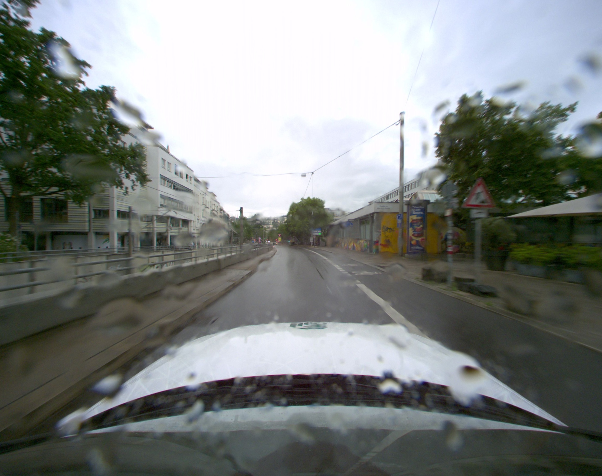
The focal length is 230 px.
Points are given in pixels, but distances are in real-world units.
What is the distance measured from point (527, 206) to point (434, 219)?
622cm

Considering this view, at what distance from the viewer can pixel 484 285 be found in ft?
22.5

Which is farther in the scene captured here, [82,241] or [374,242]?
[82,241]

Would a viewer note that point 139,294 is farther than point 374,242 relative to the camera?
No

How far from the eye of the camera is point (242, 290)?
6.95 metres

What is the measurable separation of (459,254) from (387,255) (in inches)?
199

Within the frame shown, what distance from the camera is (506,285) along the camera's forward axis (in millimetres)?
6725

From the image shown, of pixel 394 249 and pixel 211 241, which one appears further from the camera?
pixel 211 241

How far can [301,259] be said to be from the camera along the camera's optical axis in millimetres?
17981

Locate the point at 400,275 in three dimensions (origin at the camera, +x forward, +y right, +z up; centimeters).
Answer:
(922, 391, -156)

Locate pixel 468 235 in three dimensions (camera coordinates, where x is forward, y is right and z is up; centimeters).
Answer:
(2023, 1467, 10)

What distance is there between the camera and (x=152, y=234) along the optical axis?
3717 cm

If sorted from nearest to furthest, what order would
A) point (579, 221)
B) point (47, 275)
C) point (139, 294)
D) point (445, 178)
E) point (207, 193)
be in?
point (139, 294)
point (47, 275)
point (445, 178)
point (579, 221)
point (207, 193)

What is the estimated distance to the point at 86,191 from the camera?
1977 cm

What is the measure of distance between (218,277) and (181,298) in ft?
9.76

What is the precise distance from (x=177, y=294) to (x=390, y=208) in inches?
720

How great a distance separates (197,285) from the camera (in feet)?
22.7

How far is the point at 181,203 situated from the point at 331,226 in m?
35.1

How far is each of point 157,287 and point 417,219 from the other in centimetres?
1552

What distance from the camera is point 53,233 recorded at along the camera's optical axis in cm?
3073

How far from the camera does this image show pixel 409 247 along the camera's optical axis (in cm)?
1617

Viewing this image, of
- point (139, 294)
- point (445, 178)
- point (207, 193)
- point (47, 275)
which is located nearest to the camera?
point (139, 294)

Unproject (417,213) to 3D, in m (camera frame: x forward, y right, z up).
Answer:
(15.75, 7.85, 1.60)
